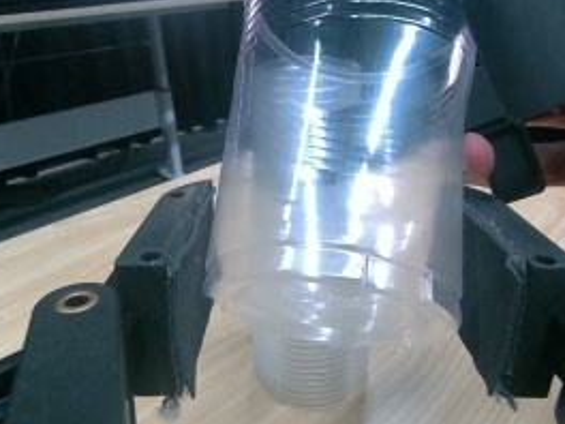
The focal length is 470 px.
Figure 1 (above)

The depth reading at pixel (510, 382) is 7.8 cm.
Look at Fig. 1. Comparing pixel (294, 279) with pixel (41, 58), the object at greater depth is pixel (41, 58).
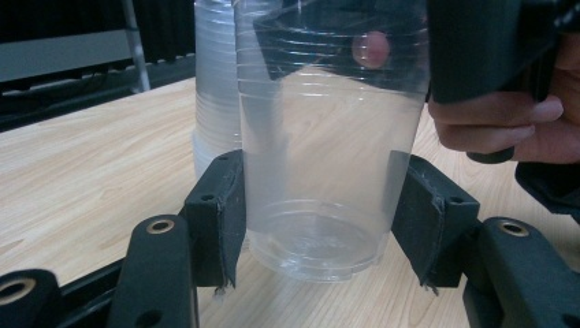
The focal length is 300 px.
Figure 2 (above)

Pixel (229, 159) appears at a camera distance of 10.5 cm.
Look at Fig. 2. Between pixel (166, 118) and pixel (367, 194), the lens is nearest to pixel (367, 194).
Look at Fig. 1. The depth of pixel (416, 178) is 7.8 cm.
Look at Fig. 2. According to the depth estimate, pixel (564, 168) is 20.5 cm from the camera.
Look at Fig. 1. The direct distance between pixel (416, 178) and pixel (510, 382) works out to 3.8 cm.
